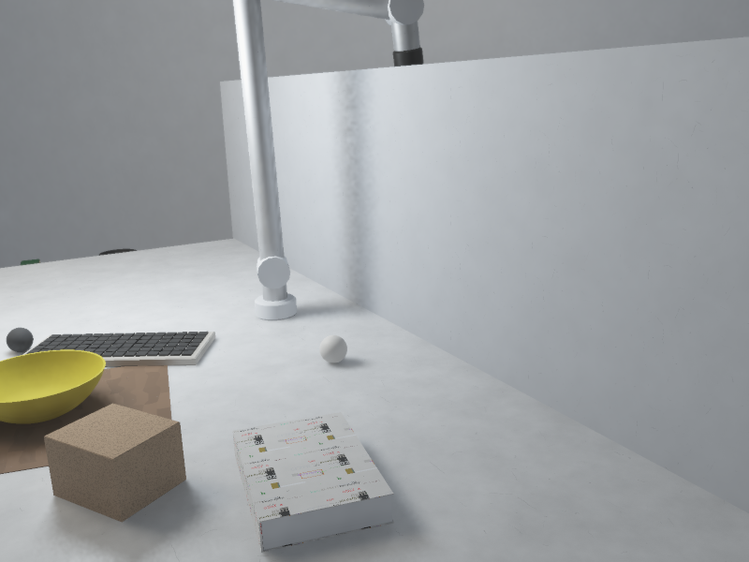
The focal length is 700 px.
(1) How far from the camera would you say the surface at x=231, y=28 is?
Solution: 341.5cm
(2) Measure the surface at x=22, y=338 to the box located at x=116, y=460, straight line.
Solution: 60.9cm
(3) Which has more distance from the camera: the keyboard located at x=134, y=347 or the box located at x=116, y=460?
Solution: the keyboard
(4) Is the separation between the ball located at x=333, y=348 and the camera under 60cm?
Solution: nope
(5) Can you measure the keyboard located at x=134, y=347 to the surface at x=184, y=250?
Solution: 83.9cm
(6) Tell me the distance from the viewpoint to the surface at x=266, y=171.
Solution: 128.9cm
